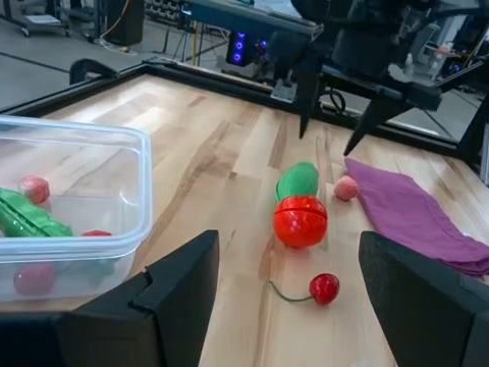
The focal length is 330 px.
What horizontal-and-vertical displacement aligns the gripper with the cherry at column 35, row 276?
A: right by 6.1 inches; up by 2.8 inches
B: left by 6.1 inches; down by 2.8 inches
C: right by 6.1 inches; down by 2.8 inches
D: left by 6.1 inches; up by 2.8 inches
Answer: B
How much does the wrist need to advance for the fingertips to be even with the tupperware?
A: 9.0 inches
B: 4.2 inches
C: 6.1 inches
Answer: A
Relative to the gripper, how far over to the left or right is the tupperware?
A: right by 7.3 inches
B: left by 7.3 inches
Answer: B
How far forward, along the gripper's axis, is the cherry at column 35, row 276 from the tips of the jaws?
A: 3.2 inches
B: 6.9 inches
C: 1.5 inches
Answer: A
